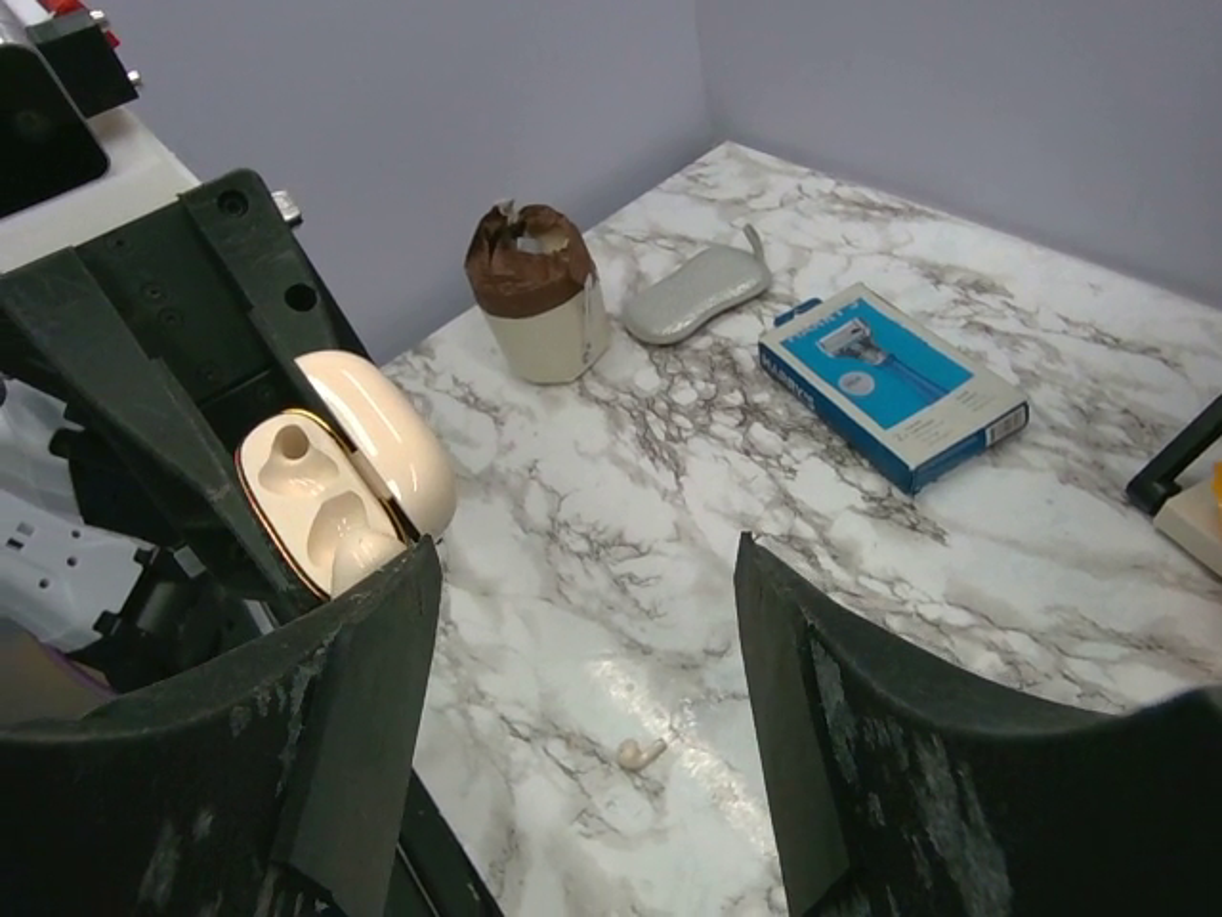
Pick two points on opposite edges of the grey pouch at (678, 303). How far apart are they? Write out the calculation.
True span: about 16.0 cm
Edge pixels: (631, 331), (763, 253)
Span in the image = sqrt((763 - 631)^2 + (331 - 253)^2) = 153 px
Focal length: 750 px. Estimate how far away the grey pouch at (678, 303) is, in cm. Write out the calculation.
Depth = focal length * true span / span in the image = 750 * 16.0 / 153 = 78.4 cm
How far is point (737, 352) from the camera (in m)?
0.700
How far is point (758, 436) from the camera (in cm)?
62.9
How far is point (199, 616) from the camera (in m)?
0.489
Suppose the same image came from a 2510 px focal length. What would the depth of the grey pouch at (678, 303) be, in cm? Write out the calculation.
Depth = focal length * true span / span in the image = 2510 * 16.0 / 153 = 262.5 cm
